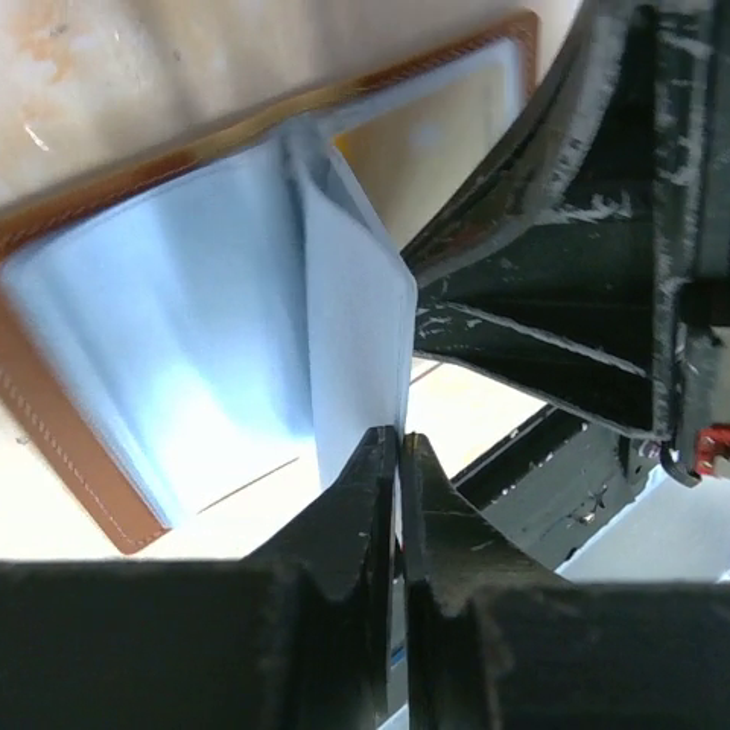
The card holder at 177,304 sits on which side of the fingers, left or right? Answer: The card holder at 177,304 lies to the gripper's left.
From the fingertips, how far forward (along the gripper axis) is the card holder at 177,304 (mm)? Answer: The approach depth from the fingertips to the card holder at 177,304 is about 32 mm.
